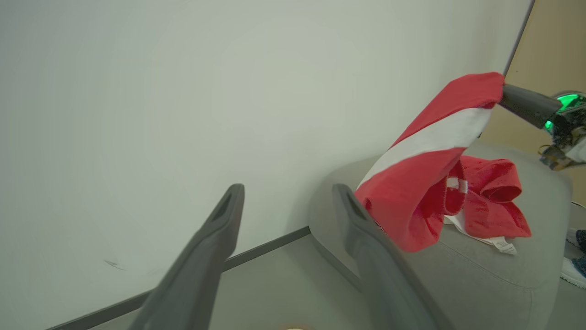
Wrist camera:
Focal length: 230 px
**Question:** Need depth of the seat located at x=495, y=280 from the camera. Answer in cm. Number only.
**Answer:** 38.2

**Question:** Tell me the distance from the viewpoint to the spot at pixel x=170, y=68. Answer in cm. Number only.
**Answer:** 42.1

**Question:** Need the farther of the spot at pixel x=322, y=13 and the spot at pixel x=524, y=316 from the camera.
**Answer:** spot at pixel x=322, y=13

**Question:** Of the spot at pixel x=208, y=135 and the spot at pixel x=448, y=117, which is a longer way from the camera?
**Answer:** spot at pixel x=208, y=135

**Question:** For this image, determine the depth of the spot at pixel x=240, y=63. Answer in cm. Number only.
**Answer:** 49.1

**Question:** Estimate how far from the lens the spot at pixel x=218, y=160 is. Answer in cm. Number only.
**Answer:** 55.6

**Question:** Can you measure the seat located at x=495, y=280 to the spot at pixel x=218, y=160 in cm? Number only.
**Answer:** 61.0

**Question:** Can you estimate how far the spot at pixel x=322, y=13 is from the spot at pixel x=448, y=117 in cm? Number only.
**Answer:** 47.1

